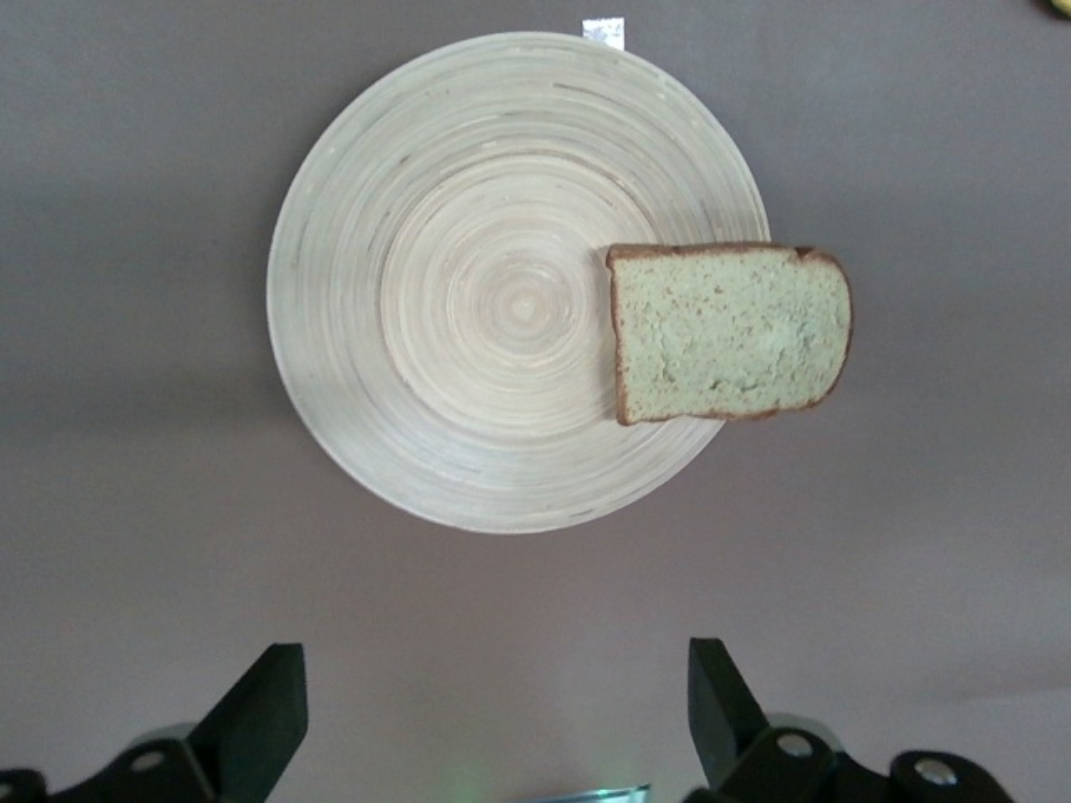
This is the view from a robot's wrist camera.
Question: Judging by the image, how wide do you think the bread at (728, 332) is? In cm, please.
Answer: Looks like 13.9 centimetres.

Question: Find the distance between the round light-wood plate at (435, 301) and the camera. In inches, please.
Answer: 15.9 inches.

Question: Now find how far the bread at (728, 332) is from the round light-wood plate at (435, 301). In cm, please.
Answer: They're about 18.1 centimetres apart.

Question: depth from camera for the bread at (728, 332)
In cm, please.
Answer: It's about 39.5 centimetres away.

